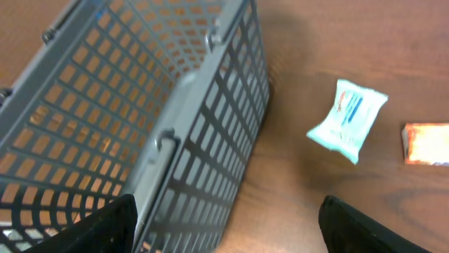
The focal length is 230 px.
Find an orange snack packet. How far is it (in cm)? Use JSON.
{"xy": [424, 135], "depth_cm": 32.6}
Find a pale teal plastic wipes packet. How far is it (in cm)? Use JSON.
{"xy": [340, 133], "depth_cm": 37.1}
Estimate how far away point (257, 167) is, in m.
0.425
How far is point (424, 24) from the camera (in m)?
0.421
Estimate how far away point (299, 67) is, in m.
0.482
